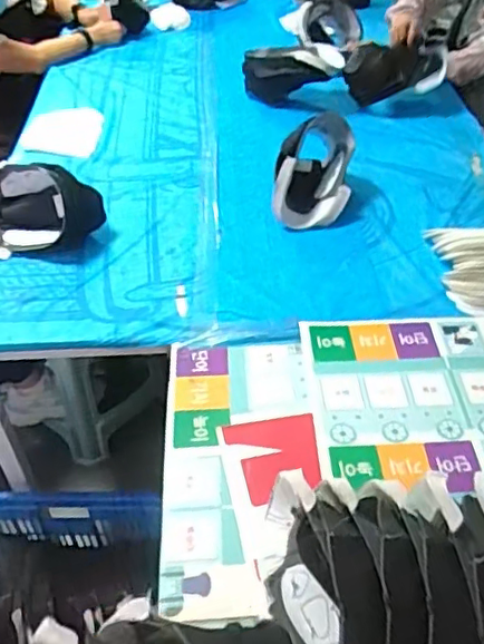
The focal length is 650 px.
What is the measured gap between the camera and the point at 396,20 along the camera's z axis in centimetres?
189.7

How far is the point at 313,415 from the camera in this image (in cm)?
99.9

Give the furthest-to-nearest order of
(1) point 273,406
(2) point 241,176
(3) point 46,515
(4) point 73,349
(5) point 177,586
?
1. (2) point 241,176
2. (3) point 46,515
3. (4) point 73,349
4. (1) point 273,406
5. (5) point 177,586

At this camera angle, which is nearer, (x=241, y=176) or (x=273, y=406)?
(x=273, y=406)

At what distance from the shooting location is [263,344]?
112.3cm

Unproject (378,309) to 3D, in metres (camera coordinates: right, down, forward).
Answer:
(0.257, -0.024, 1.199)

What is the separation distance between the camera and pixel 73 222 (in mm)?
1352

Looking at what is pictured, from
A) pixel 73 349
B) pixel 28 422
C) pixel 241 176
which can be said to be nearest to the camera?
pixel 73 349

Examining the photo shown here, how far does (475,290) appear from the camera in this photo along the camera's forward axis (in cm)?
121.1

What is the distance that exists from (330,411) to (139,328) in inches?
15.02

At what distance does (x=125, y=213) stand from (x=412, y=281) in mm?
639

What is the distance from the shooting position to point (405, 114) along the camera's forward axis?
1841mm

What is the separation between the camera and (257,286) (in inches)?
48.91

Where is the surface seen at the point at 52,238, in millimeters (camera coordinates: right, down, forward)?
(-390, -171, 1361)

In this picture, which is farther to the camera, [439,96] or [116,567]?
[439,96]

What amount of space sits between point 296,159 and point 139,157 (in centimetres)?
43.5

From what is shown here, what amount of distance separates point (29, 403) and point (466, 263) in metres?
1.181

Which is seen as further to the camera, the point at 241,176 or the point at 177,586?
the point at 241,176

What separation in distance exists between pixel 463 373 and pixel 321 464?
30.7cm

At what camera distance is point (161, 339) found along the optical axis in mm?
1142

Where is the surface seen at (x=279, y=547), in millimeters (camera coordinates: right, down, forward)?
(48, 286, 809)

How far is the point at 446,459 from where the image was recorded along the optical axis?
934 mm

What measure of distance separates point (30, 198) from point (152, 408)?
72.0cm
